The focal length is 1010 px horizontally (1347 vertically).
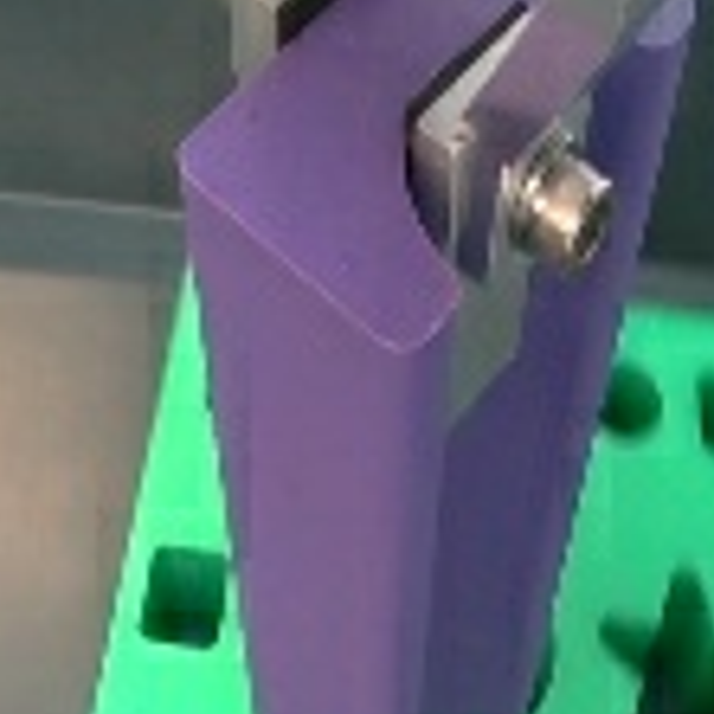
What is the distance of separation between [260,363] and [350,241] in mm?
20

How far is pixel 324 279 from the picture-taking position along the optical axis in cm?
11.4

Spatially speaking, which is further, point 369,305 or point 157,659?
point 157,659

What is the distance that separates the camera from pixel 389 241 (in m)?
0.12

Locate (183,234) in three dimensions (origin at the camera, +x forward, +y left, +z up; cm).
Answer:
(46.5, 7.9, 4.1)

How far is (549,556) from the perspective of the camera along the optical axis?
195 mm

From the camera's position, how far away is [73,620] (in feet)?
1.23

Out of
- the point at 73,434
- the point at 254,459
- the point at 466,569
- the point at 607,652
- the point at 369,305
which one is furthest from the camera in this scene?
the point at 73,434

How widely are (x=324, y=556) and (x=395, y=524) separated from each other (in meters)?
0.02

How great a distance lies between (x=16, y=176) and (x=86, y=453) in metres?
0.12

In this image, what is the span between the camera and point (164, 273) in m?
0.46

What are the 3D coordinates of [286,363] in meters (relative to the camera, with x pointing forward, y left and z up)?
(0.125, 0.009, -0.001)

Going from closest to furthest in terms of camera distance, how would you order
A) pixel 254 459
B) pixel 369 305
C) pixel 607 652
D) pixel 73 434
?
pixel 369 305, pixel 254 459, pixel 607 652, pixel 73 434

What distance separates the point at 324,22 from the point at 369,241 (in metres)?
0.03

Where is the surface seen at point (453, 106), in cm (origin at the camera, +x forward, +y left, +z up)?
(12.0, -1.1, 2.2)

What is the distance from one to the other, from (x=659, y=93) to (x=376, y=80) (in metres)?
0.04

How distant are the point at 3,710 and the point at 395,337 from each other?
0.30 meters

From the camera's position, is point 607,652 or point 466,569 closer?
point 466,569

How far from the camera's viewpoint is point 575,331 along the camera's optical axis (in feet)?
0.53

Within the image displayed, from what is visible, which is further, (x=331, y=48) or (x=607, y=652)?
(x=607, y=652)

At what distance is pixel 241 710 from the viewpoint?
30.8 cm

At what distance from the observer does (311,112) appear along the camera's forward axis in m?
0.12

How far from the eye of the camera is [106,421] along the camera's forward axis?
16.46 inches
